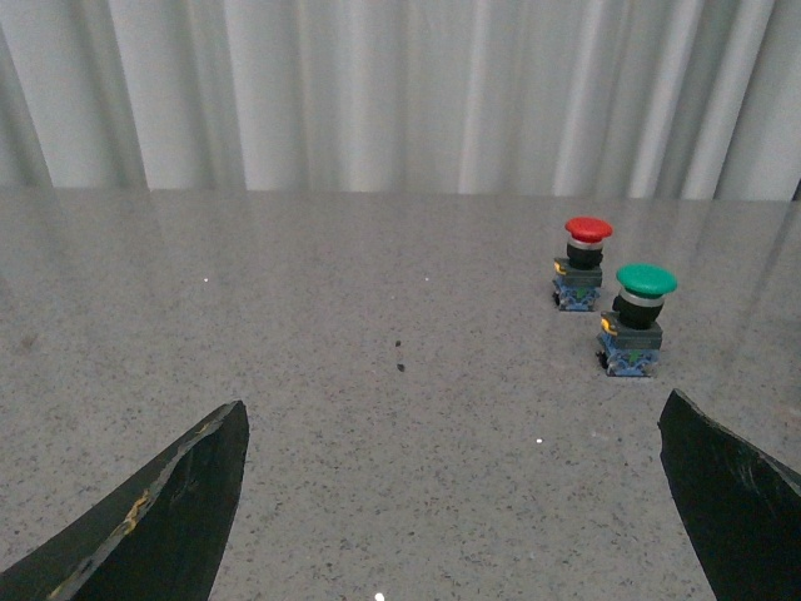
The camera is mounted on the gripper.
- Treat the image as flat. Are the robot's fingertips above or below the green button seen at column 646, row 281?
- below
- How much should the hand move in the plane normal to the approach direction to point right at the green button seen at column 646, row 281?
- 15 cm right, 8 cm down
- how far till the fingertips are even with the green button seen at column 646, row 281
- about 21 cm
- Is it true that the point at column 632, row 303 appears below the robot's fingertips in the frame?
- no
